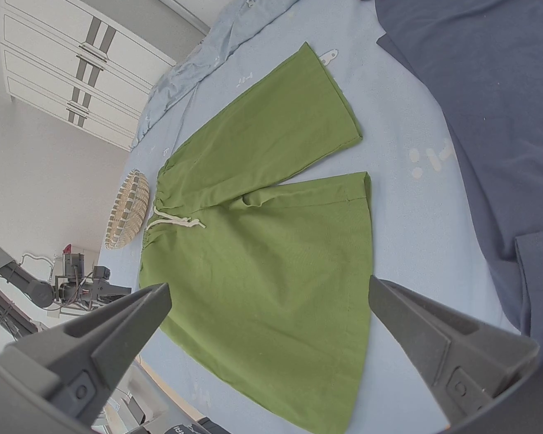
Distance of the spot at (141,119) from the lens? (Unit: centimetres)
111.7 centimeters.
What's the distance between the spot at (141,119) and the spot at (110,180)? (Unit: centimetres)
194.0 centimeters.
please estimate depth for the spot at (432,194)
(Unit: centimetres)
16.4 centimeters.
Measure the spot at (322,298) to the spot at (302,323), straight line. (Unit: centimetres)
3.5 centimeters.
What's the depth to the spot at (302,323)? (Unit: centimetres)
21.5 centimeters.
Say the depth of the spot at (322,298). (Unit: centimetres)
20.9 centimeters.
